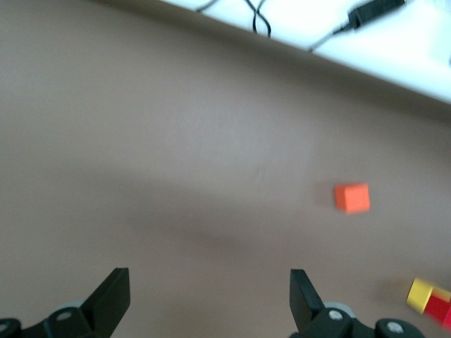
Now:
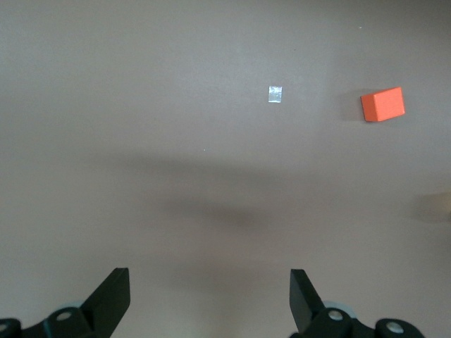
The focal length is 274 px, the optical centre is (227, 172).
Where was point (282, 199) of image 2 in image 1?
[254, 267]
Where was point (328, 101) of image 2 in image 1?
[305, 184]
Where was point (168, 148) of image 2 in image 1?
[154, 206]
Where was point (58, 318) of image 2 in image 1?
on the gripper
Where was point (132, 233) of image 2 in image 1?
hidden
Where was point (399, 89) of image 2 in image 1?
[366, 186]
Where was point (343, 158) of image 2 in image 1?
[313, 236]
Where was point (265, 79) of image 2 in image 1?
[251, 155]
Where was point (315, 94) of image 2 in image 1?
[294, 176]
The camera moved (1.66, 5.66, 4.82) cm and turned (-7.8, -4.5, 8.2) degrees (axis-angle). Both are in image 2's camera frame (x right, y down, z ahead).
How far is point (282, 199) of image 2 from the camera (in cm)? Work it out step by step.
In image 1: (254, 267)
Lens distortion: small
Without the rotation = (254, 267) rotated by (7.8, 4.5, -8.2) degrees = (285, 222)
Shift in y = 222 - 199 = 23 px
Pixels from centre = 222 - 172 = 50 px
Depth = (focal length × move down - pixels from centre × move ahead) / shift = (274 × 5.66 - 50 × 4.82) / 23 = (1550.84 - 241) / 23 = 1309.84 / 23 = 56.9 cm
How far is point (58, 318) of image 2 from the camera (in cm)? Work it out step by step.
In image 1: it moves with the camera, so can't triangulate
Estimated depth ≈ 10.1 cm
